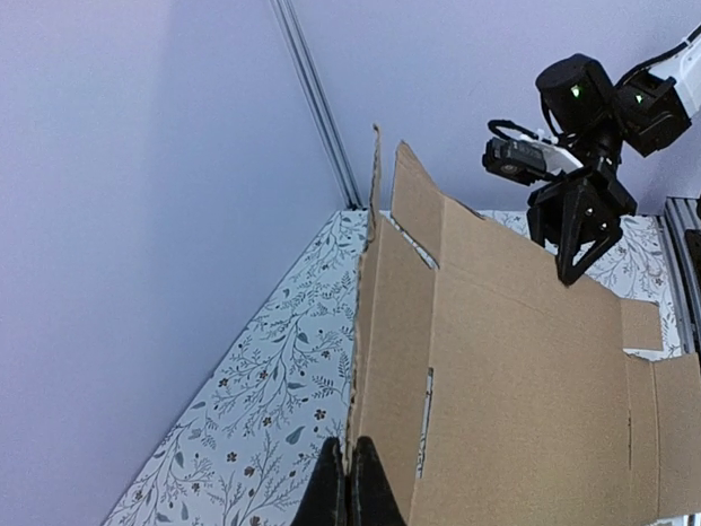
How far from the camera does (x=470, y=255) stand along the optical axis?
23.7 centimetres

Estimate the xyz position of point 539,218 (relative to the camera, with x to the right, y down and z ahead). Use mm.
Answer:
(177, -41, 330)

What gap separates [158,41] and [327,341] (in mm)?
545

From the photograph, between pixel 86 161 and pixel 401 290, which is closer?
pixel 401 290

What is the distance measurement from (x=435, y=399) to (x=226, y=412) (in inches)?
17.91

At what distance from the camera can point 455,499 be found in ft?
0.56

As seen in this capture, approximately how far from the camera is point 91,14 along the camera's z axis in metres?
0.37

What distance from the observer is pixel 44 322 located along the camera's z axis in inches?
14.67

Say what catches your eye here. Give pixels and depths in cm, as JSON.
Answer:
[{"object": "cardboard", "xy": [519, 386], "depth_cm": 21.3}]

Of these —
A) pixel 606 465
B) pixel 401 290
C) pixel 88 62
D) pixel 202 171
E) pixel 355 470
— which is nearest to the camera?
pixel 355 470

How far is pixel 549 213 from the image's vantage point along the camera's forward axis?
1.089ft

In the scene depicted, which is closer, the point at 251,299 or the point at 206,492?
the point at 206,492

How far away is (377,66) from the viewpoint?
0.71m

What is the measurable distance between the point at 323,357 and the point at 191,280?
0.24 m

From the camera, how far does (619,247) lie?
551 millimetres

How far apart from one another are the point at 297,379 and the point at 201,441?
7.07 inches

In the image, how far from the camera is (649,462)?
9.34 inches

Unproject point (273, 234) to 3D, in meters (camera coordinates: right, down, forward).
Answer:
(-0.151, -0.056, 0.743)
